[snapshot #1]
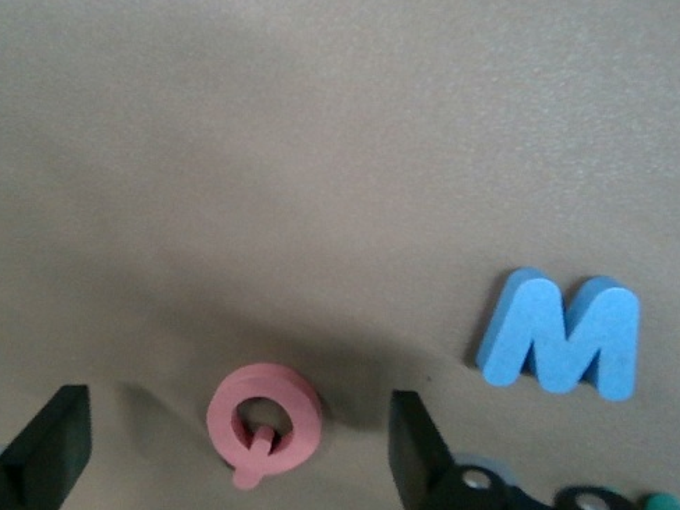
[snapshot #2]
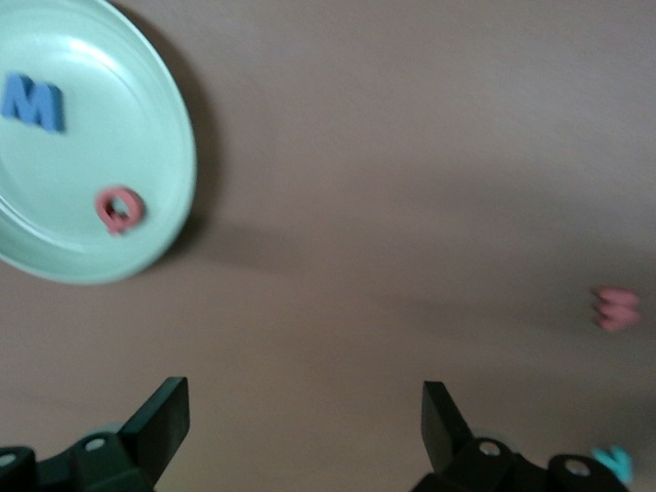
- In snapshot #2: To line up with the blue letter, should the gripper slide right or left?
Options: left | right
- left
